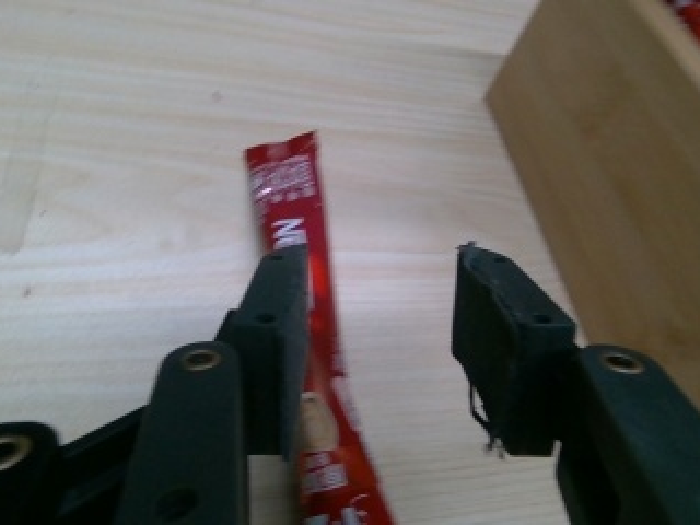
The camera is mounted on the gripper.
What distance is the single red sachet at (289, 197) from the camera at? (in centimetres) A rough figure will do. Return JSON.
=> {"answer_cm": 16}
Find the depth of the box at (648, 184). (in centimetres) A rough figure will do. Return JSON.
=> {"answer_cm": 14}
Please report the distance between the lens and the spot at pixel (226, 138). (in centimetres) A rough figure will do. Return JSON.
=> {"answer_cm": 18}
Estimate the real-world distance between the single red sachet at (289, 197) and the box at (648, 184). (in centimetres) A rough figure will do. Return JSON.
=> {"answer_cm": 11}
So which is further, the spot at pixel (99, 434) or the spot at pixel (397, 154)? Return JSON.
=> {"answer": "spot at pixel (397, 154)"}
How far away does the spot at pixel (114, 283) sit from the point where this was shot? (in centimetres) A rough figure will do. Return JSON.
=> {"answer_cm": 14}
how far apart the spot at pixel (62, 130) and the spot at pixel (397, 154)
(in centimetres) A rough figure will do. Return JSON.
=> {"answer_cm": 12}
